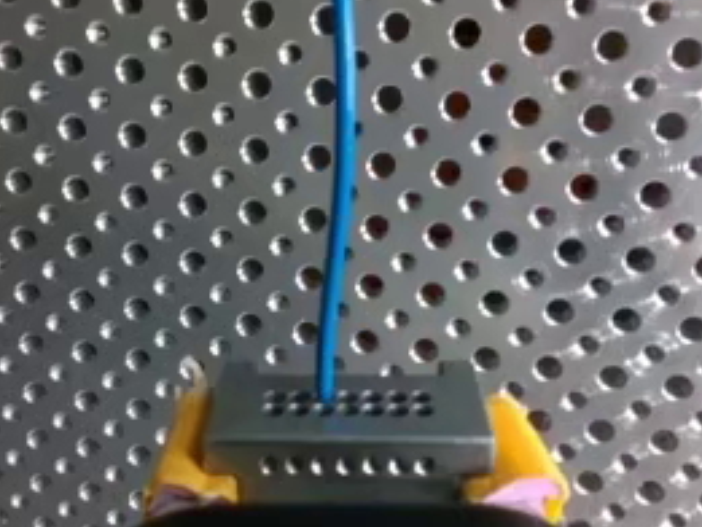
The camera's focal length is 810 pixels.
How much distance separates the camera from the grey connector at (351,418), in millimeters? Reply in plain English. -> Seen from the camera, the grey connector at (351,418) lies at a depth of 115 mm.
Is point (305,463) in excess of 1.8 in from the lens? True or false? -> True
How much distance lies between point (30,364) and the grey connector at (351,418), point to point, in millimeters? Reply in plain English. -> The 3D distance between point (30,364) and the grey connector at (351,418) comes to 215 mm.
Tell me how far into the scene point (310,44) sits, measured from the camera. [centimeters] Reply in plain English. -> From where the picture was taken, point (310,44) is about 24.2 cm away.
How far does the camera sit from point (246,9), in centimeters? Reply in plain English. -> Relative to the camera, point (246,9) sits at a depth of 24.2 cm.
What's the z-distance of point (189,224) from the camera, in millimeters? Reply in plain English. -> Point (189,224) sits 266 mm from the camera.
